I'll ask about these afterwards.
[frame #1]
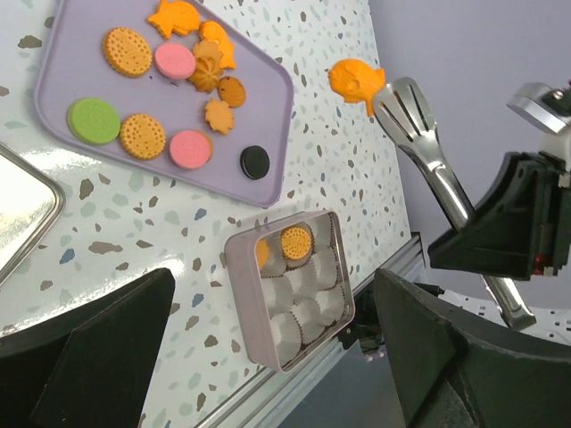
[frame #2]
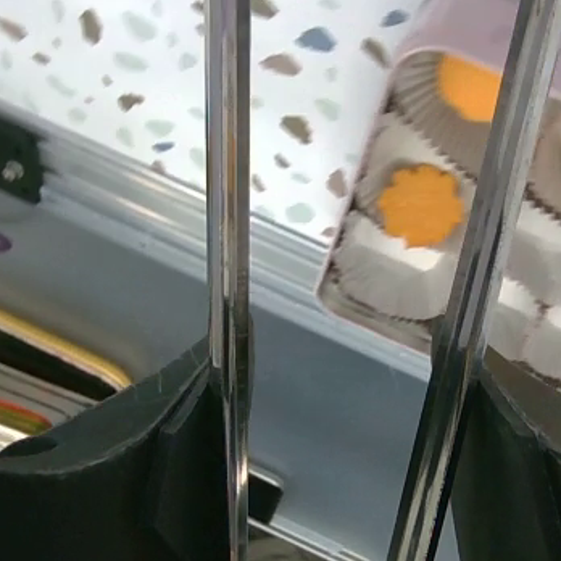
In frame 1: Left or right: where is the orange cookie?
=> left
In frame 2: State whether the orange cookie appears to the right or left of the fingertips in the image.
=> right
